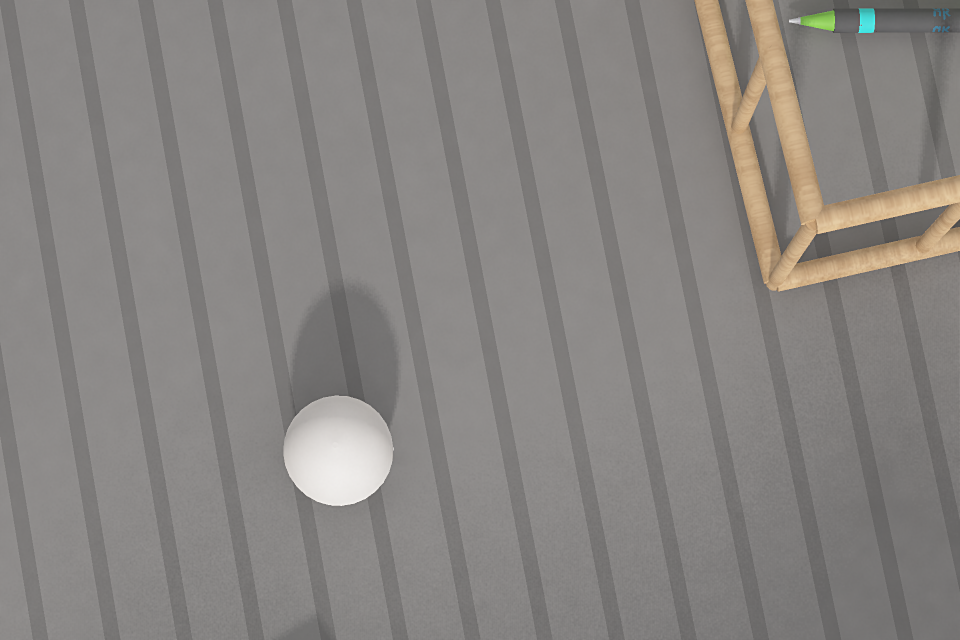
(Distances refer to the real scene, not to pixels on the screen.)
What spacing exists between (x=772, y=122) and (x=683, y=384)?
0.093 metres

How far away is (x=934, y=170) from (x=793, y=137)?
0.421 feet

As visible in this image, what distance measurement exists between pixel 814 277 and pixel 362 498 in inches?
6.44

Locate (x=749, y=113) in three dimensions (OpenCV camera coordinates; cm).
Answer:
(8.5, -6.5, 82.3)

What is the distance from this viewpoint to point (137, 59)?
0.866 meters

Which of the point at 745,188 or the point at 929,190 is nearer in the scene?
the point at 929,190

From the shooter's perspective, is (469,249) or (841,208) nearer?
(841,208)

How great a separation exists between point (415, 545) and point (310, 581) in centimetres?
3.6

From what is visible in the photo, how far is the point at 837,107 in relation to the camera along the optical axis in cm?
86.3

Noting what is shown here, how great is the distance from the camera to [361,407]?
0.822 meters

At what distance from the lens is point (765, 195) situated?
85.1cm

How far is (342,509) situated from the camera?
2.767ft

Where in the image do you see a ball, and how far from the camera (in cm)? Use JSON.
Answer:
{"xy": [338, 450], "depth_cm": 81.1}

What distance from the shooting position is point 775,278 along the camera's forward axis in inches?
32.81

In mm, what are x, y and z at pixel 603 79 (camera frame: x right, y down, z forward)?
(41, -80, 864)

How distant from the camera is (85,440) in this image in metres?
0.847

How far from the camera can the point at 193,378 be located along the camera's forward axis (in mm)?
850
